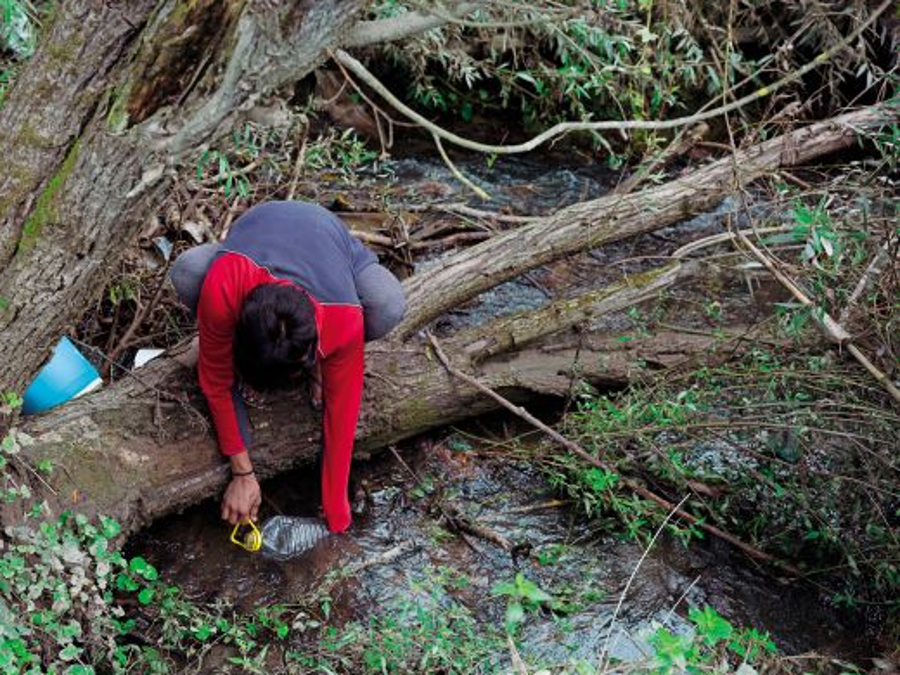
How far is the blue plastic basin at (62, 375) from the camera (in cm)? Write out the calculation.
Endpoints: (22, 413), (86, 357)
Physical size ≈ 28.8 cm
Apparent size = √((86 - 22)² + (413 - 357)²) = 85 px
Focal length ≈ 970 px
Depth = focal length × physical size / apparent size = 970 × 28.8 / 85 = 328.7 cm
